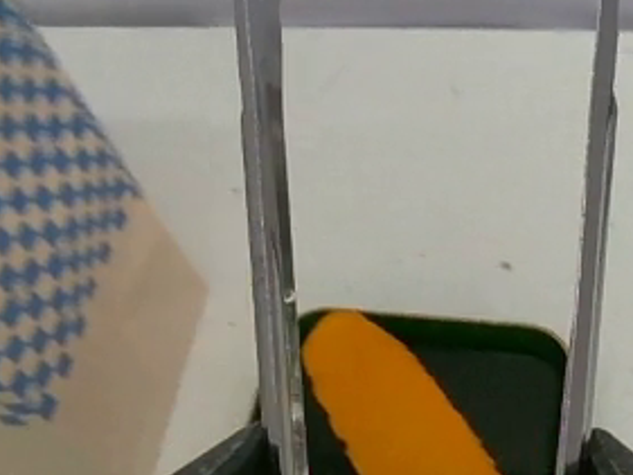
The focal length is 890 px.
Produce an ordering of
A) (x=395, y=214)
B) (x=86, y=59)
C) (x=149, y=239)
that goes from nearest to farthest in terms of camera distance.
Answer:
(x=149, y=239) < (x=395, y=214) < (x=86, y=59)

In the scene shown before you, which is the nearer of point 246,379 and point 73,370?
point 73,370

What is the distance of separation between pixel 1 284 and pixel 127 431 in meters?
0.132

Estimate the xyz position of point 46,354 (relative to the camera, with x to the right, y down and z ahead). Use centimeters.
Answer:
(-13.0, 5.8, 45.1)

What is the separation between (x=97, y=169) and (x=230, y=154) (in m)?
0.198

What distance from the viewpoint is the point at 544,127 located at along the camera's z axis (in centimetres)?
61.9

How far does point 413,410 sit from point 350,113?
0.930 ft

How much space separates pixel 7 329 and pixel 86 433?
8.4 cm

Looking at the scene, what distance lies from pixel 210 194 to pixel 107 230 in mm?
166

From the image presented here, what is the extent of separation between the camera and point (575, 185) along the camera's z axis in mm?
581

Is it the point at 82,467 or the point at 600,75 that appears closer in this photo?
the point at 82,467

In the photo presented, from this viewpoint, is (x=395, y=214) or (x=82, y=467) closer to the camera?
(x=82, y=467)

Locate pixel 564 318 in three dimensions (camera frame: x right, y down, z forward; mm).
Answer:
(150, 48, 522)

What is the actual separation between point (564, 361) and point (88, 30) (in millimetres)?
523

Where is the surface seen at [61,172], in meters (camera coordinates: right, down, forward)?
(-0.122, -0.030, 0.464)

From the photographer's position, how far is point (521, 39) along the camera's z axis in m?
0.678

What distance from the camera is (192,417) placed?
1.816ft

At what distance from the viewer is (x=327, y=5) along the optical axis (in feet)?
2.403

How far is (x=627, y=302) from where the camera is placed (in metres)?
0.516

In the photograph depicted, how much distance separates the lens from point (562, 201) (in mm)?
576

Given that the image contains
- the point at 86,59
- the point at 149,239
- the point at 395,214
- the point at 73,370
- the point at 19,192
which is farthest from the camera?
the point at 86,59

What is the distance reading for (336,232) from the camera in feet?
2.003

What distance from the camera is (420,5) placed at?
27.82 inches
